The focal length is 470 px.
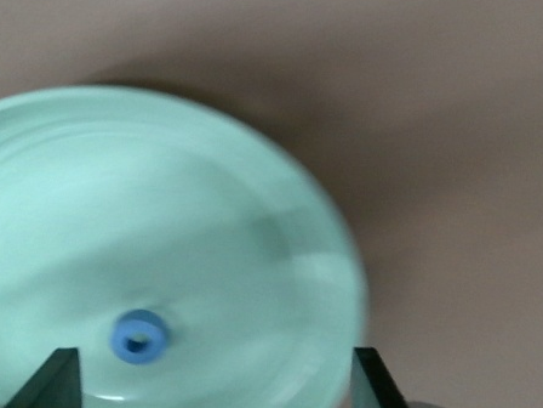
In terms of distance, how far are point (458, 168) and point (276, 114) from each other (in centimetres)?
8.2

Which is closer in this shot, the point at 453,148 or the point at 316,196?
the point at 316,196

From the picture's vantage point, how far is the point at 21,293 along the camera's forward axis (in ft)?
0.642

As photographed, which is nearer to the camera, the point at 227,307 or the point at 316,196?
the point at 316,196

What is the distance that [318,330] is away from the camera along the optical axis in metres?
0.205

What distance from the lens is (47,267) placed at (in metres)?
0.193

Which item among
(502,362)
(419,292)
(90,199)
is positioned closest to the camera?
(90,199)

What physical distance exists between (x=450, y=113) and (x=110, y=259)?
0.152m

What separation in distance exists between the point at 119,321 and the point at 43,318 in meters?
0.033

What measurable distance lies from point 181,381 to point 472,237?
0.149 meters

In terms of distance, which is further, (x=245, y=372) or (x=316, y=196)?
(x=245, y=372)

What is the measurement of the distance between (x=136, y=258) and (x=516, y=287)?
178mm

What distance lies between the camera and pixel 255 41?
173 millimetres

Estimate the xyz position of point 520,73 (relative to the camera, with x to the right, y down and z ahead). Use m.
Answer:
(0.100, -0.052, 0.190)

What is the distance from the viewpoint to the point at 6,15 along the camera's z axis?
15.8 centimetres

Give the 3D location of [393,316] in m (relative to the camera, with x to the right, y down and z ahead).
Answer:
(0.058, 0.053, 0.229)

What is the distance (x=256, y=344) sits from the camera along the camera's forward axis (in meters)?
0.216

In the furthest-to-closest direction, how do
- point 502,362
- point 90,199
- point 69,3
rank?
point 502,362 → point 90,199 → point 69,3

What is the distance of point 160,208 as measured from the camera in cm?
18.9

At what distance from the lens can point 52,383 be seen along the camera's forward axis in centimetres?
12.8

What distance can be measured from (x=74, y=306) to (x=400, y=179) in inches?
5.92

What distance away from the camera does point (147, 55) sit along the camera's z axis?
0.169m

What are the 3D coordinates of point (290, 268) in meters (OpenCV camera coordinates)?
(0.008, 0.027, 0.200)
